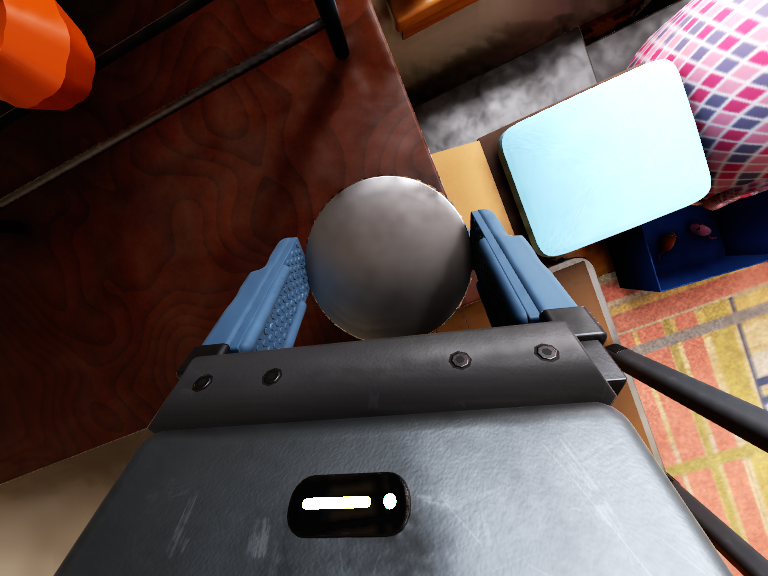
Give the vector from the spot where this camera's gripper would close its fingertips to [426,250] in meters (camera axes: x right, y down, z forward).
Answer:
(0.021, 0.002, -0.006)

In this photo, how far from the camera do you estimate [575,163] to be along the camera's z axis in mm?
483

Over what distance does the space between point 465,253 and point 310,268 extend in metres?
0.083

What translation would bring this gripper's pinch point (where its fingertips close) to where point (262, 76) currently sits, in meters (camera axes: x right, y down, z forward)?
(-0.099, -0.149, 0.075)

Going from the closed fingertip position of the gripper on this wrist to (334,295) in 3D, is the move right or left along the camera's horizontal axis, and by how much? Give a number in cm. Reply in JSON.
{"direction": "left", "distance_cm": 2.8}

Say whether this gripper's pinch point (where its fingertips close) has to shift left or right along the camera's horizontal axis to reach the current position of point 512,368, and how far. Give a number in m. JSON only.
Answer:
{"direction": "right", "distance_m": 0.025}

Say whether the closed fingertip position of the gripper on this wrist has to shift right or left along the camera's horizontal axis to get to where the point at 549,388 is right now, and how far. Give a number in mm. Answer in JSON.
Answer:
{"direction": "right", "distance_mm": 30}

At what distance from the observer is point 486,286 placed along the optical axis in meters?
0.124

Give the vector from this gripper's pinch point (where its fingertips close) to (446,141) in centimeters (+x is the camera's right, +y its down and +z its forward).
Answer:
(14.1, -31.0, 48.4)

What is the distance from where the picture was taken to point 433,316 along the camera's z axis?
0.150 metres

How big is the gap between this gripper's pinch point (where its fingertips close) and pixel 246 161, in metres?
0.167

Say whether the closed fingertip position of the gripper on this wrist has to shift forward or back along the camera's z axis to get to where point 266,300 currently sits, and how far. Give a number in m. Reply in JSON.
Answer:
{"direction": "back", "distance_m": 0.043}

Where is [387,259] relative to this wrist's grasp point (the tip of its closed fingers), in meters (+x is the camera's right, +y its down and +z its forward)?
(0.001, 0.007, -0.003)

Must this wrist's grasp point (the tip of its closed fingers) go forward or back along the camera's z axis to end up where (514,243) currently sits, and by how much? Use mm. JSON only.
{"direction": "back", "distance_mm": 44}

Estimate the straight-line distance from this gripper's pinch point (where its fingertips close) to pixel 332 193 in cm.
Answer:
10.9

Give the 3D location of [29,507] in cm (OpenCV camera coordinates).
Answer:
(-56.2, 34.8, 44.5)

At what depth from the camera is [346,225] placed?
148 mm

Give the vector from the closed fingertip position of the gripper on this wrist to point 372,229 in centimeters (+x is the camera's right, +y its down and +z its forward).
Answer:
(-0.7, -0.9, -0.5)

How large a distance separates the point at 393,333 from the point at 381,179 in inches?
3.20
